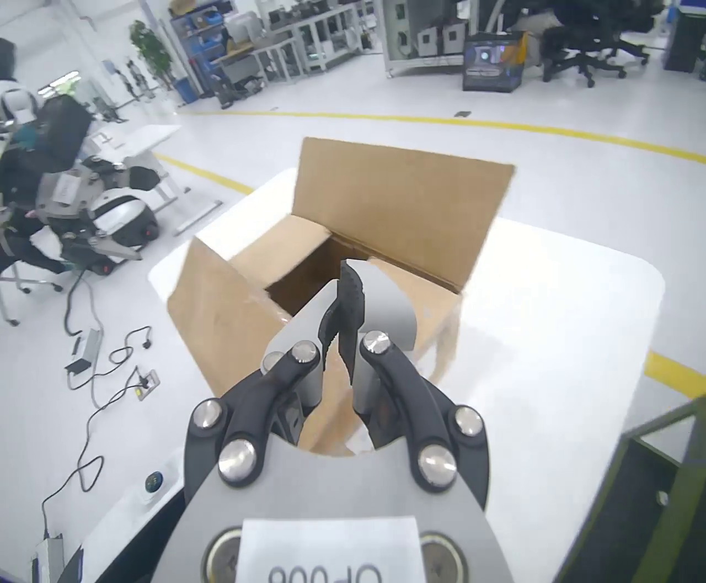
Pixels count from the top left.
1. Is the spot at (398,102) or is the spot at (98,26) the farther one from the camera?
The spot at (98,26).
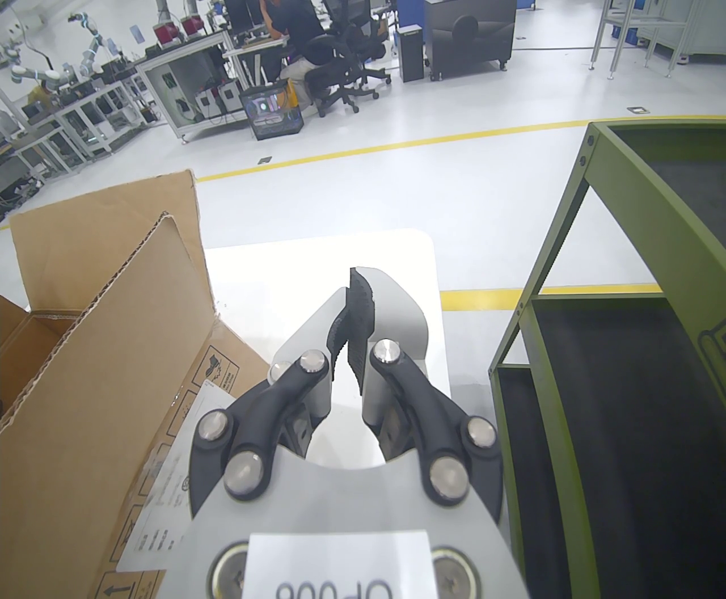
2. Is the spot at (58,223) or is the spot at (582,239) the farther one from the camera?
The spot at (582,239).
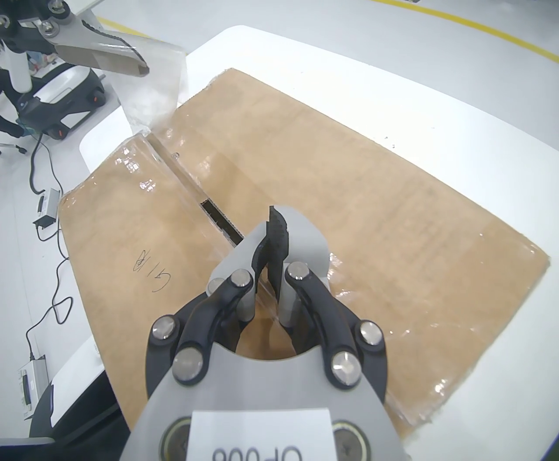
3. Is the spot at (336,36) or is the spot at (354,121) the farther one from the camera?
The spot at (336,36).
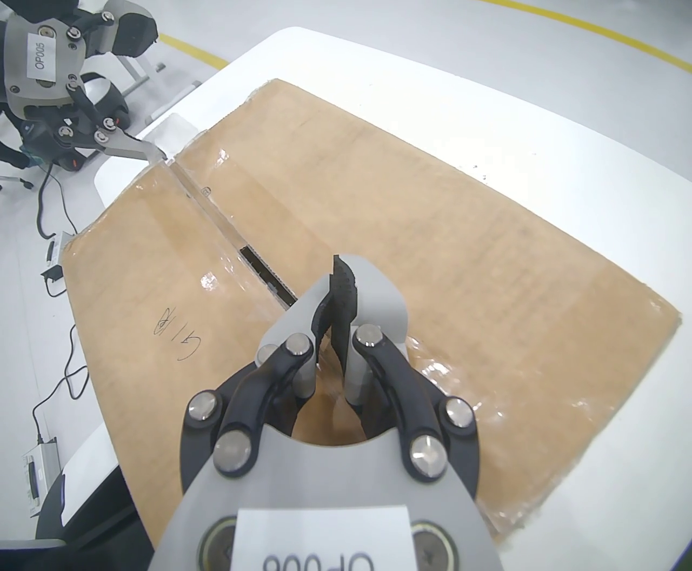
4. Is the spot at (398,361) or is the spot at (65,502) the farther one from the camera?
The spot at (65,502).
